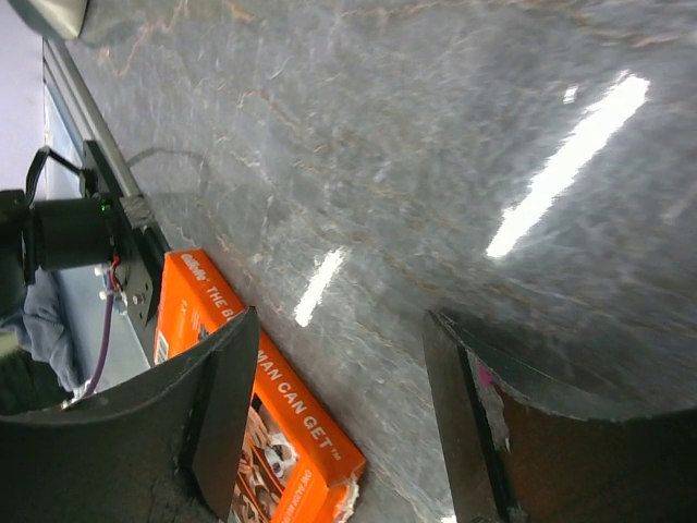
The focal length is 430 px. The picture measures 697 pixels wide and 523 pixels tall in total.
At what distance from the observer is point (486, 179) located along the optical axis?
130 millimetres

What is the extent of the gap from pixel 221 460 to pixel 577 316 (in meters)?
0.101

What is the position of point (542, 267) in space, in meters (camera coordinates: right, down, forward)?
(0.056, 0.001, 0.121)

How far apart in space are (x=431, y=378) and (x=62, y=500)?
0.105 meters

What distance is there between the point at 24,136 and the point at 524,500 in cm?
75.2

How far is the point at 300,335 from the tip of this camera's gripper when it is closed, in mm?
72

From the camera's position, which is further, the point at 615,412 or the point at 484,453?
the point at 484,453

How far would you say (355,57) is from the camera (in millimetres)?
160

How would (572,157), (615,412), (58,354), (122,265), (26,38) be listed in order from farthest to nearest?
1. (58,354)
2. (26,38)
3. (122,265)
4. (572,157)
5. (615,412)

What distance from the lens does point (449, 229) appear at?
0.142m

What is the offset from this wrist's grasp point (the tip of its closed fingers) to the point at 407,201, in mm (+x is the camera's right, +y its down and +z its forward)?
(24, -43, 4)

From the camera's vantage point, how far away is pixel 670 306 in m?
0.101

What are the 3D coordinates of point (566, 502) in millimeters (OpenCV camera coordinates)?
(31, 34, 60)

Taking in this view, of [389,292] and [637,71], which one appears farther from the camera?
[389,292]

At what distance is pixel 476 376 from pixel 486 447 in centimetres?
1.4

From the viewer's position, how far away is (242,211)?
0.781 ft

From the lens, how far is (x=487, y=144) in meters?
0.128

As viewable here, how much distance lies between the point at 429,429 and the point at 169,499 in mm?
110

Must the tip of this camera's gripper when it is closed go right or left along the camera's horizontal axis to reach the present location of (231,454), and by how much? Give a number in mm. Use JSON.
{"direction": "left", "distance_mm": 29}

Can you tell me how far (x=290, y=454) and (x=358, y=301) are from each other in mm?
79

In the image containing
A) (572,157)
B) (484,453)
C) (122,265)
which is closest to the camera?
(484,453)

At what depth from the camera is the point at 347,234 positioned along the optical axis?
0.178 metres

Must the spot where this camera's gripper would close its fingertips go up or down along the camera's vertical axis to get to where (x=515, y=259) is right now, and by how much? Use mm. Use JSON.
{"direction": "up", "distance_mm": 22}

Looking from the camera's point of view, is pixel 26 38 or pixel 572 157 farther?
pixel 26 38

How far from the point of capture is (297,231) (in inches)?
8.01

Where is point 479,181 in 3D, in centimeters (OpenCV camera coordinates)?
(4.1, -2.5, 13.1)

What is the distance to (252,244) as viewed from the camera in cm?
23.6
